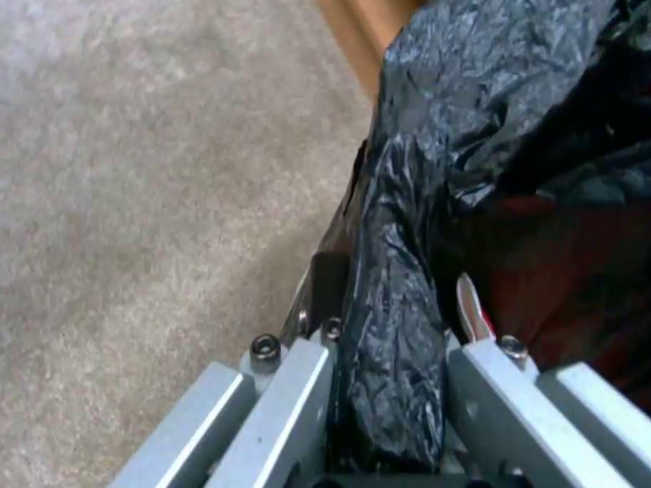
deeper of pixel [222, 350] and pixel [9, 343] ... Pixel [222, 350].
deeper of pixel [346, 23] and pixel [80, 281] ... Pixel [346, 23].
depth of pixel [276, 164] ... 419 mm.
